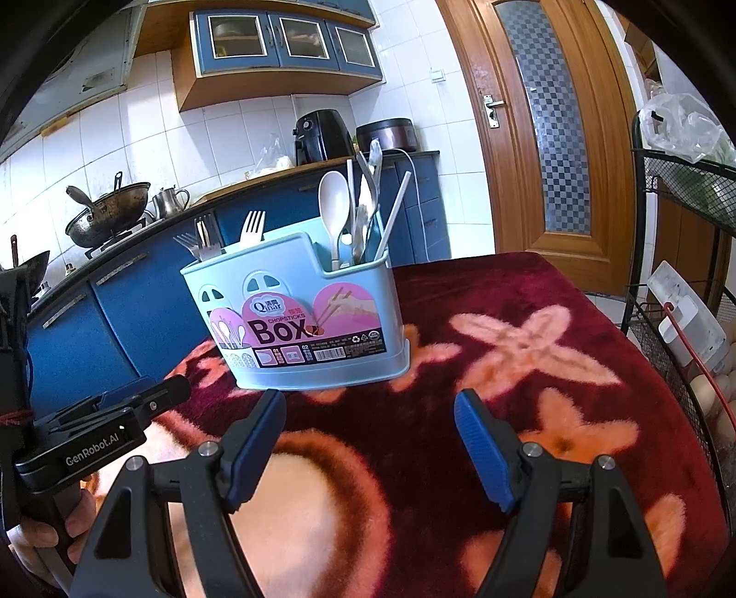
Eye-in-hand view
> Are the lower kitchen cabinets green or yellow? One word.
Blue
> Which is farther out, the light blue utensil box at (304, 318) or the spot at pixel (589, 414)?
light blue utensil box at (304, 318)
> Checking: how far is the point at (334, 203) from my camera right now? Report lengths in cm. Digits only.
22.9
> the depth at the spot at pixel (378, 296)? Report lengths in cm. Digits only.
21.4
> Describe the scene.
A light blue utensil holder with forks and spoons stands on a surface covered by a dark red floral blanket in a kitchen. Behind it are blue cabinets, a wok on a stove, and a wooden door with a patterned glass panel. Black gripper jaws with blue pads reach in from the bottom, and a wire rack stands on the right.
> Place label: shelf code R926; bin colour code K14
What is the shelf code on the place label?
R926
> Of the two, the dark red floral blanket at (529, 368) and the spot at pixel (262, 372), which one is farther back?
spot at pixel (262, 372)
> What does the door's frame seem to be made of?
It seems to be made of wood.
